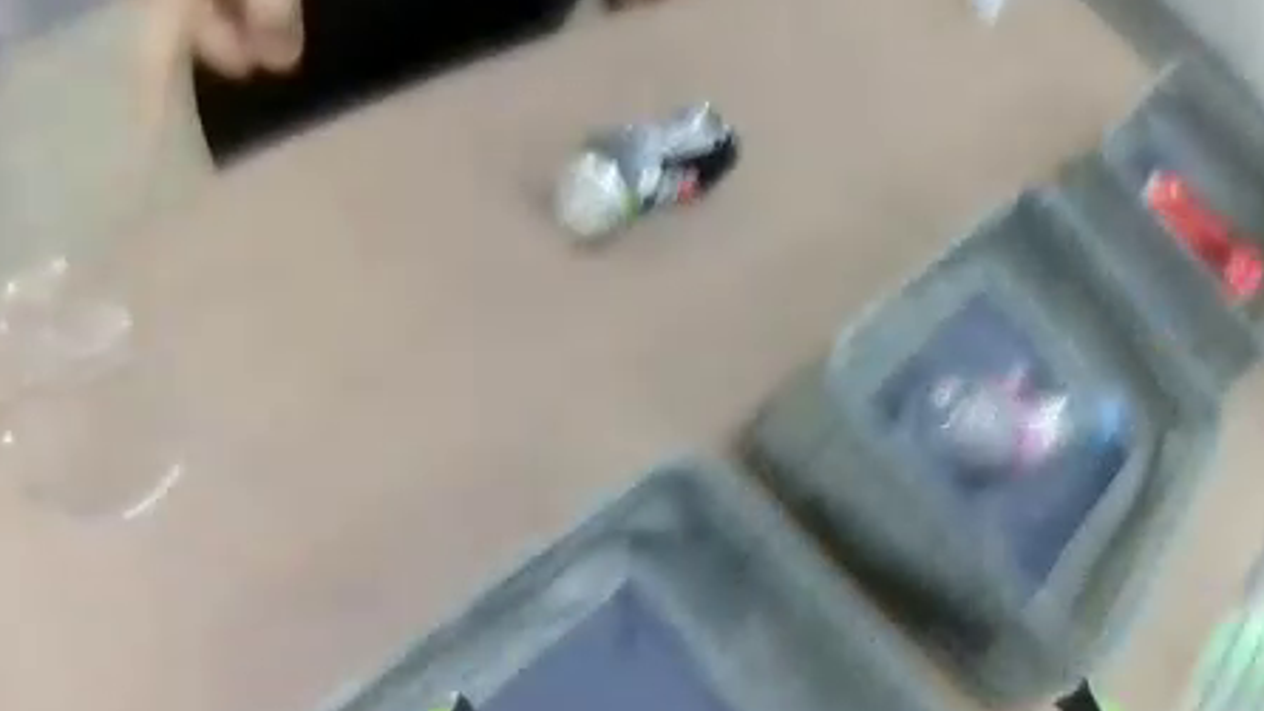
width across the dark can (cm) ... 5.1
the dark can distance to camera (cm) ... 56.7
